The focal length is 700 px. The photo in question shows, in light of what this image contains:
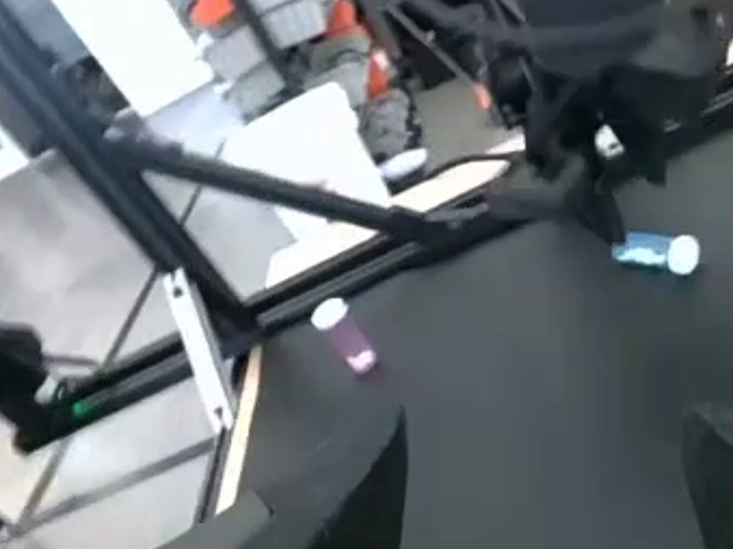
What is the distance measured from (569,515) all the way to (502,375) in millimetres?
138

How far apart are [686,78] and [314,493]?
1.115 feet

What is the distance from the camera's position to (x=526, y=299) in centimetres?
54.6

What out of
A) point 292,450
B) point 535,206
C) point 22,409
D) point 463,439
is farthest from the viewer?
point 22,409

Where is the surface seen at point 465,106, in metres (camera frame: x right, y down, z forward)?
(0.486, -0.798, 3.345)

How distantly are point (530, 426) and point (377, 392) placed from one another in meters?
0.151

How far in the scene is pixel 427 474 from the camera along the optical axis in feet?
1.484

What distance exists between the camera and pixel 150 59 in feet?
17.373

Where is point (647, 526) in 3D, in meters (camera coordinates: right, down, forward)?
(0.145, 0.130, 0.337)

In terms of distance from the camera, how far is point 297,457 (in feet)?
1.773

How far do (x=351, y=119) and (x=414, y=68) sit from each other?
144.8 cm

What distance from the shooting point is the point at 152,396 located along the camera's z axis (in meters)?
0.752

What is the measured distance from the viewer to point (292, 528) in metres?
0.066

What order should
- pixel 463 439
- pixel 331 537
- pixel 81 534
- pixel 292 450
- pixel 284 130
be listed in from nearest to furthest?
pixel 331 537, pixel 463 439, pixel 292 450, pixel 81 534, pixel 284 130

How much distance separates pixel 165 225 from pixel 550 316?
0.354 meters

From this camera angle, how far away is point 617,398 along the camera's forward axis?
1.362 feet

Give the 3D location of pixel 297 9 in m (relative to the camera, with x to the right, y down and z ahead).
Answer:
(-0.233, -0.947, 2.620)

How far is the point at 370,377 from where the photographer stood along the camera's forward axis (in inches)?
22.62

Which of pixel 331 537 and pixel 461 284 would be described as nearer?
pixel 331 537

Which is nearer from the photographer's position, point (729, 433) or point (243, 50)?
point (729, 433)

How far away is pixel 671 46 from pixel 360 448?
0.335 meters

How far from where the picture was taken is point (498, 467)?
423 mm
